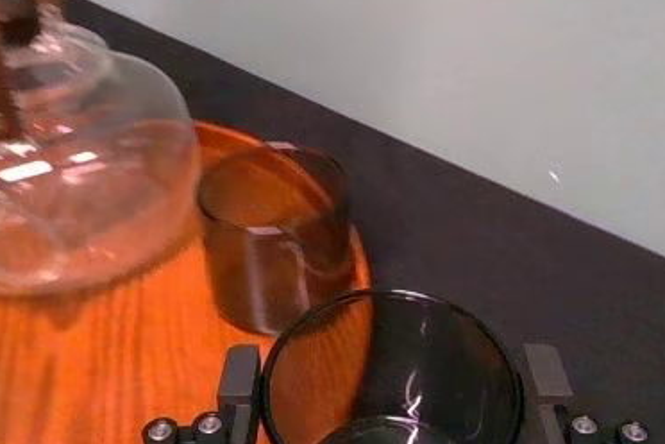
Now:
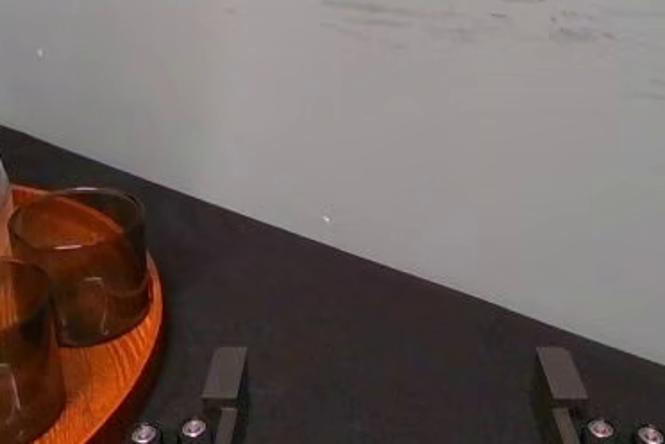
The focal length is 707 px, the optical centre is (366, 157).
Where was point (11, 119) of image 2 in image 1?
[184, 33]
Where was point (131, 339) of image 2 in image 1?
[335, 329]
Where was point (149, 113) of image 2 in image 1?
[340, 37]
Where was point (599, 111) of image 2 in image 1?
out of view
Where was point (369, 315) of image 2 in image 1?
[619, 315]
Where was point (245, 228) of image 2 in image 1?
[453, 181]
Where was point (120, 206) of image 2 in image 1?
[323, 170]
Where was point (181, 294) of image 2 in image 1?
[386, 268]
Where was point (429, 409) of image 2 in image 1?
out of view
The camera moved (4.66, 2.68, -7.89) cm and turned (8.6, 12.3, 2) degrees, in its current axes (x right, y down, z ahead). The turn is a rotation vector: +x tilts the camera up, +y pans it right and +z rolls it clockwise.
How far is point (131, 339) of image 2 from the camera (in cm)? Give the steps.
In image 1: (335, 329)
Lens distortion: small
Without the rotation = (335, 329) rotated by (-8.6, -12.3, -2) degrees = (182, 459)
Disparity in y = 459 − 339 = 120 px
Pixels from centre = 459 − 157 = 302 px
Depth = (focal length × move down − pixels from centre × move ahead) / disparity = (707 × 2.68 − 302 × (-7.89)) / 120 = (1894.76 − (-2382.78)) / 120 = 4277.54 / 120 = 35.6 cm
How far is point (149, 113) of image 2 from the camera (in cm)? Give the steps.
In image 1: (340, 37)
Lens distortion: small
Without the rotation = (340, 37) rotated by (-8.6, -12.3, -2) degrees = (183, 146)
Disparity in x = 183 − 149 = 34 px
Pixels from centre = 183 − 366 = -183 px
Depth = (focal length × move right − pixels from centre × move ahead) / disparity = (707 × 4.66 − (-183) × (-7.89)) / 34 = (3294.62 − 1443.87) / 34 = 1850.75 / 34 = 54.4 cm
